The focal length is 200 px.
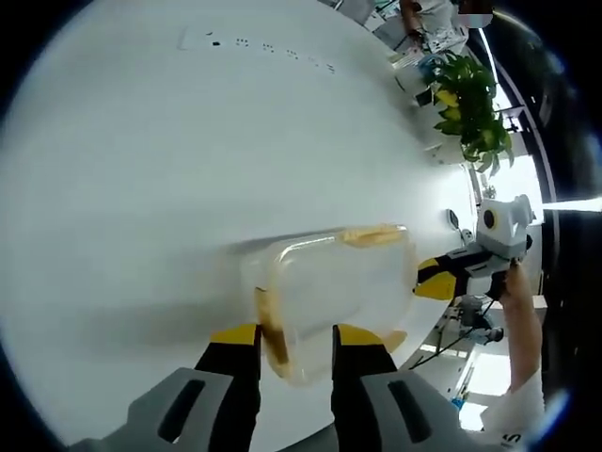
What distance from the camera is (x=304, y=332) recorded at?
17.6 cm

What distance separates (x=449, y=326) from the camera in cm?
203.8

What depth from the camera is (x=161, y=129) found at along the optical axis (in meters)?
0.134

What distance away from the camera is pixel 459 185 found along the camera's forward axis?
0.720 m

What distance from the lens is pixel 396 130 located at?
1.184 feet

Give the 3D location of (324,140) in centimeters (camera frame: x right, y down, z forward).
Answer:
(3.5, -11.9, 23.6)

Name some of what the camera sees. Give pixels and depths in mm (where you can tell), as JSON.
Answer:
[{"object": "leafy green plant", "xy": [470, 108]}, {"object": "wide white round table", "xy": [169, 151], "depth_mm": 139}]

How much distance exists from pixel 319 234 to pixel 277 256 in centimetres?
5.7

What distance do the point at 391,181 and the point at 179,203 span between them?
322 mm

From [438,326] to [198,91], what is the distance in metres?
3.329

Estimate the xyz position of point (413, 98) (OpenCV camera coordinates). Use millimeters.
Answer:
(421, -490, 505)

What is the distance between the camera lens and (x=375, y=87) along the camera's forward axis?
350 mm

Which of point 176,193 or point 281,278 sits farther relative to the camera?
point 281,278

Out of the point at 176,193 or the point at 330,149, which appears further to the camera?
the point at 330,149

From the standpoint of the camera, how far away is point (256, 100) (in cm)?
18.8

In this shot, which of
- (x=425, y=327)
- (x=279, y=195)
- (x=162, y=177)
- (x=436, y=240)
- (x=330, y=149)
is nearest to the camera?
(x=162, y=177)

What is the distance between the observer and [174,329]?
0.130 metres

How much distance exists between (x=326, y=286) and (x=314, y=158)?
14.5cm
